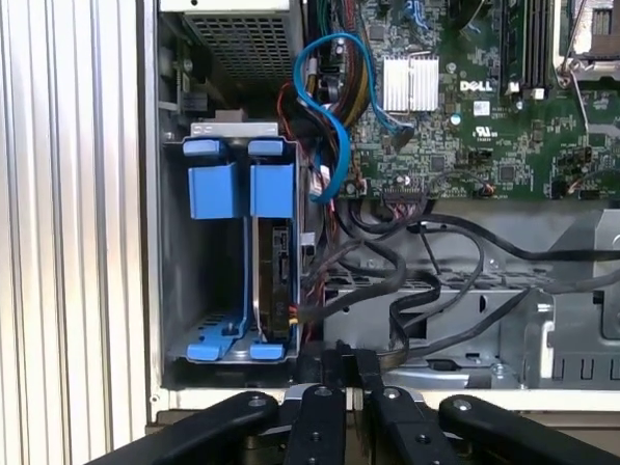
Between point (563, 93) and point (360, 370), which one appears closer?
point (360, 370)

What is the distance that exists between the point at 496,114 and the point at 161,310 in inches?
11.58

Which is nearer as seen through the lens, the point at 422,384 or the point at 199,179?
the point at 199,179

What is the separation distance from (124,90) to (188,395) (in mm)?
283

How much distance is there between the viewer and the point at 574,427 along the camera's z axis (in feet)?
0.637

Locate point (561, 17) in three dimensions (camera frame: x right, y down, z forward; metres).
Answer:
(0.203, -0.174, 0.327)

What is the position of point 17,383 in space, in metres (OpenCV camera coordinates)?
(-0.274, 0.141, 0.381)

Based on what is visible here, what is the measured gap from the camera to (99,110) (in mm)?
365

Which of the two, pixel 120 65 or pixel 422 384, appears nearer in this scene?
pixel 422 384

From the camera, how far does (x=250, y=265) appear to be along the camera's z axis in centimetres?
23.6

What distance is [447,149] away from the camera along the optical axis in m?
0.337

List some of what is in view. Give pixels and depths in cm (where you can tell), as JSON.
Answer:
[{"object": "drive cage", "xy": [177, 296], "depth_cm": 23.7}, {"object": "disk", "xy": [276, 268], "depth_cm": 21.4}, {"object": "looping blue wire", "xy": [343, 157]}]

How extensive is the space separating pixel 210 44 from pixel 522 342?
9.54 inches

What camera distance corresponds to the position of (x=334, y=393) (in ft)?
0.373

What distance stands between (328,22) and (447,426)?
0.963 feet

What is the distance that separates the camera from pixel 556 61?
0.329 meters

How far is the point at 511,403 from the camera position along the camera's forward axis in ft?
0.644

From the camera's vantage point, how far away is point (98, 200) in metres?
0.370
